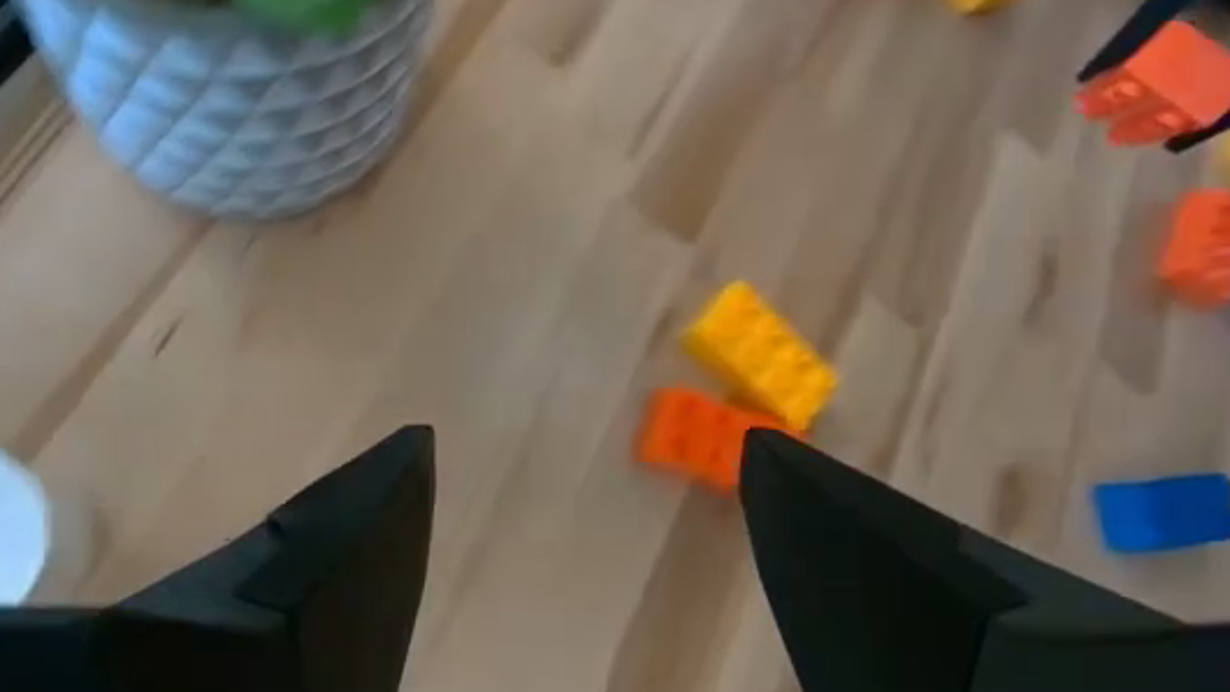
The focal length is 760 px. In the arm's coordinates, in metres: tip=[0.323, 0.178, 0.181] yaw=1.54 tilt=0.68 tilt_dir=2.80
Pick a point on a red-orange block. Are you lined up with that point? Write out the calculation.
Red-orange block: at (695, 428)
Where the gripper would land, going straight down: (440, 524)
Error right in the picture ≈ 0.100 m
Error up in the picture ≈ 0.039 m
Picture right, in the arm's axes = (cos(yaw), sin(yaw)) = (cos(1.54), sin(1.54)) = (0.031, 1.000)
Picture up, in the arm's axes = (-sin(yaw), cos(yaw)) = (-1.000, 0.031)
Move = error right * picture right + error up * picture up = 0.100 * (0.031, 1.000) + 0.039 * (-1.000, 0.031) = (-0.036, 0.101) m
New position = tip + move = (0.323, 0.178) + (-0.036, 0.101) = (0.287, 0.279) m
Length of the move = sqrt((-0.036)^2 + 0.101^2) = 0.107 m
Lined up (within 0.02 m)? 0.107 >= 0.02, so no
